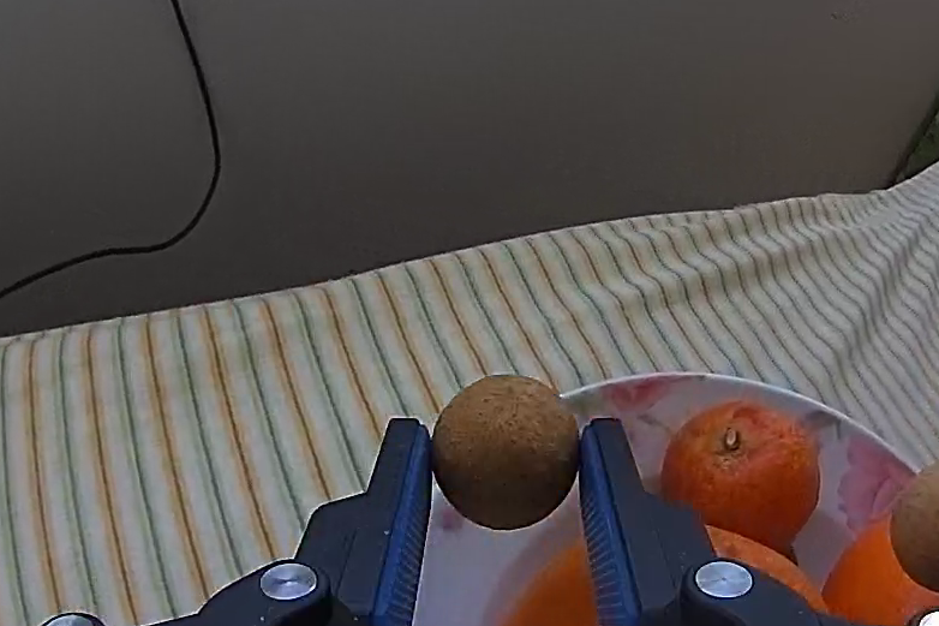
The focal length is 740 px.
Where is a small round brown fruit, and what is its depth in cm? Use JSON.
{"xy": [503, 436], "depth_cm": 11.3}
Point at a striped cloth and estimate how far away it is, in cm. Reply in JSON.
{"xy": [76, 490], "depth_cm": 15.9}
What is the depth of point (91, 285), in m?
0.403
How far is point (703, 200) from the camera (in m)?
0.637
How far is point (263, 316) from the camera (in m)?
0.212
